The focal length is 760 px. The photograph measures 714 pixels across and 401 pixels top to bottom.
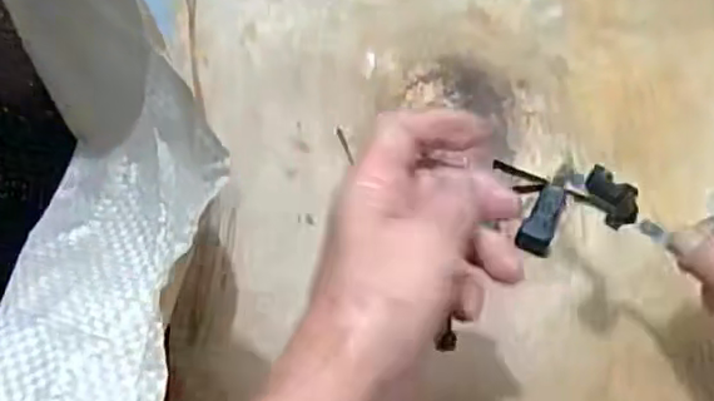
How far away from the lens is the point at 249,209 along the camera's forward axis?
48.3 centimetres

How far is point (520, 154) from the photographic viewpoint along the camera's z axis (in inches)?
19.76

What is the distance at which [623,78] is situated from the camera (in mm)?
527

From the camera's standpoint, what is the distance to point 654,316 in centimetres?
45.2

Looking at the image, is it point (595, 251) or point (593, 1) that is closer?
point (595, 251)

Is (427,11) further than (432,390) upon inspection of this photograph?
Yes

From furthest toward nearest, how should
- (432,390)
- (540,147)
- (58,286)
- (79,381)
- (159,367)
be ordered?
(540,147), (432,390), (58,286), (79,381), (159,367)

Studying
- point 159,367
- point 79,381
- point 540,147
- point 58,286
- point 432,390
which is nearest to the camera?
point 159,367

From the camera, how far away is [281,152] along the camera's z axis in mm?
501

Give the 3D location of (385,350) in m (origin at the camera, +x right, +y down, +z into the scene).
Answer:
(0.009, 0.048, 0.245)

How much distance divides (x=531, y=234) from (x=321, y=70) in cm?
18.4

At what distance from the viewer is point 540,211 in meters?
0.469

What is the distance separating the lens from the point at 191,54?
531mm

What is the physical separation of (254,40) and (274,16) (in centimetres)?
2.5

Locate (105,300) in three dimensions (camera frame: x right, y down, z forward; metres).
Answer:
(-0.093, 0.037, 0.281)

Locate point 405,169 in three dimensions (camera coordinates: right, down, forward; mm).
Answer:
(19, -12, 304)

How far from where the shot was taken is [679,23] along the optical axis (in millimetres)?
549

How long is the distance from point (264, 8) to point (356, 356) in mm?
365

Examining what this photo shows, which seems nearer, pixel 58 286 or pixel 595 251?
pixel 58 286

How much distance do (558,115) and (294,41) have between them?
18.9cm

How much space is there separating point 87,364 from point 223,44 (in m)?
0.319

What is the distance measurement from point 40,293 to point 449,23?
0.355m

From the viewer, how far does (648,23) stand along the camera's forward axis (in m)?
0.548
